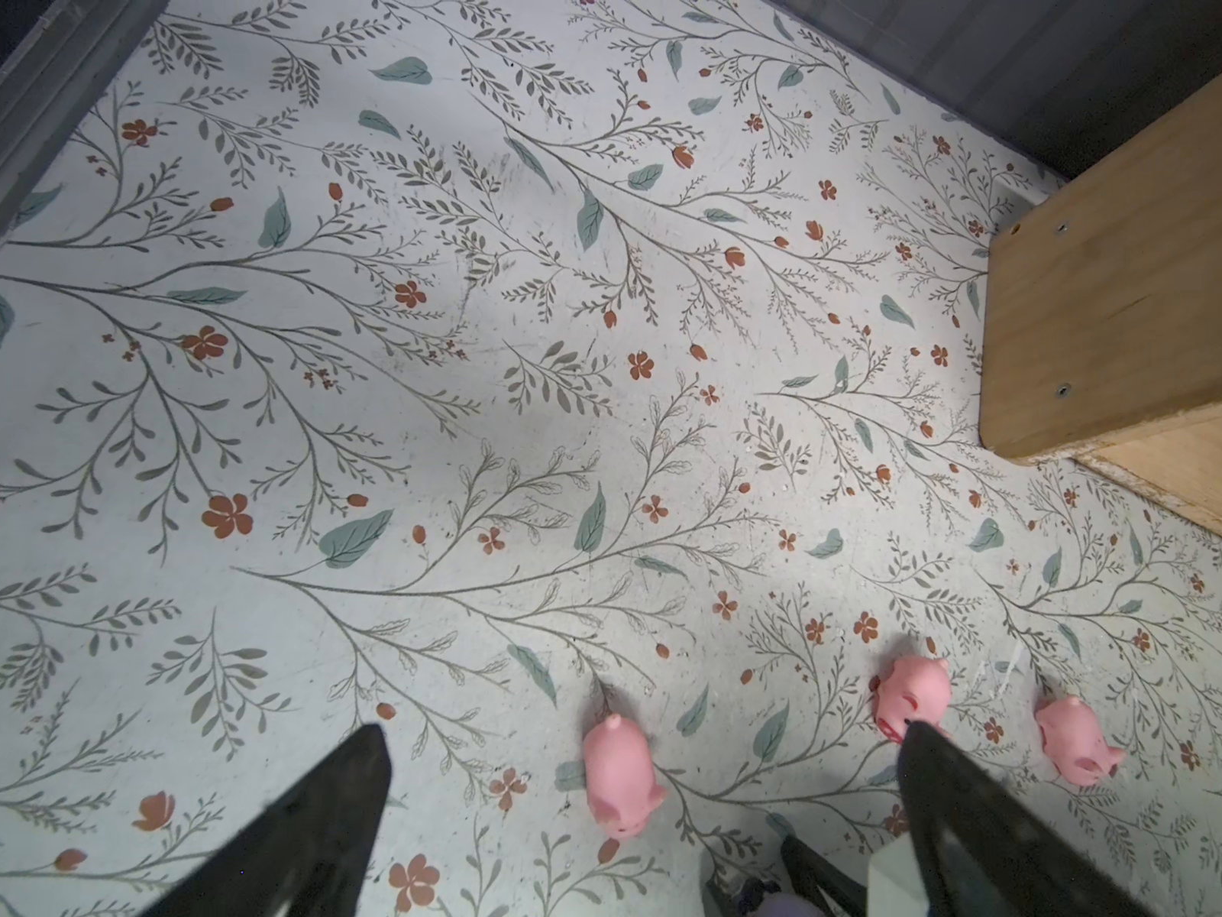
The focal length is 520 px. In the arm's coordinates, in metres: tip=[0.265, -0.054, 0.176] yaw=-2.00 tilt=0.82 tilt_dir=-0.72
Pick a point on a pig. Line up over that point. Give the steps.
Pig: pixel (625, 773)
Spot straight below the gripper: (536, 682)
Offset right in the image ≈ 0.038 m
Offset up in the image ≈ -0.034 m
Image right, in the arm's axes = (cos(yaw), sin(yaw)) = (cos(-2.00), sin(-2.00)) = (-0.416, -0.909)
Image up, in the arm's axes = (-sin(yaw), cos(yaw)) = (0.909, -0.416)
Move = offset right * image right + offset up * image up = 0.038 * (-0.416, -0.909) + (-0.034) * (0.909, -0.416) = (-0.047, -0.020) m
Target = tip + move = (0.265, -0.054) + (-0.047, -0.020) = (0.218, -0.074) m
Length of the move = sqrt((-0.047)^2 + (-0.020)^2) = 0.051 m
Lined up before moving (within 0.02 m)? 0.051 >= 0.02, so no
